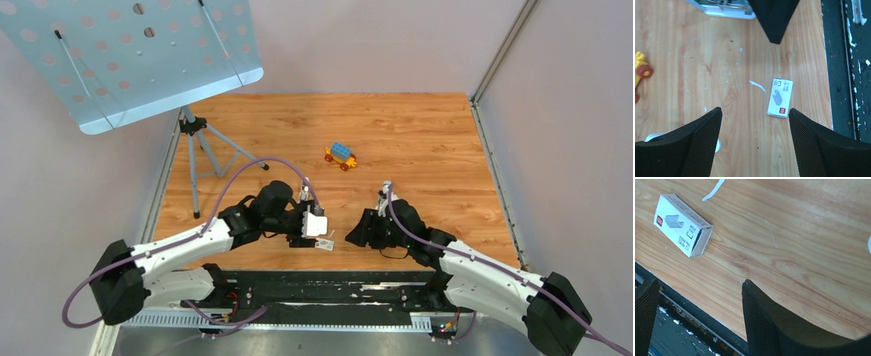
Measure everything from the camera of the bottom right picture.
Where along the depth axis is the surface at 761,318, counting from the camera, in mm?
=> The camera is separated from the surface at 761,318 by 94 mm.
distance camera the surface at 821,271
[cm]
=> The surface at 821,271 has a depth from the camera of 17.5 cm.
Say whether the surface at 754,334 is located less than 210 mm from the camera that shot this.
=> yes
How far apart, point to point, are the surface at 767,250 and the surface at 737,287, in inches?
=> The segment joining the surface at 767,250 and the surface at 737,287 has a length of 1.7 in.
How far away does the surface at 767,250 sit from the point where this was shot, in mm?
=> The surface at 767,250 lies at roughly 193 mm from the camera.
